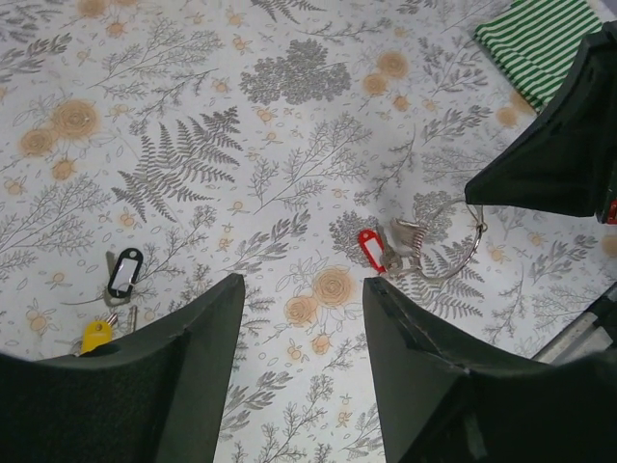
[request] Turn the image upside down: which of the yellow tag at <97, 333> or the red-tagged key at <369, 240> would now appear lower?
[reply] The red-tagged key.
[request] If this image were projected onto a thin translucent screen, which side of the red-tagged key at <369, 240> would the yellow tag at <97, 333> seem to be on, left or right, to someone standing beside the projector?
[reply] Left.
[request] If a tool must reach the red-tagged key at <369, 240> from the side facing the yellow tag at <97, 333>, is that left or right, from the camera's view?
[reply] Left.
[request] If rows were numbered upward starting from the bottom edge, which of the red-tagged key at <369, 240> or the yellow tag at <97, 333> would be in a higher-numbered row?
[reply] The red-tagged key.
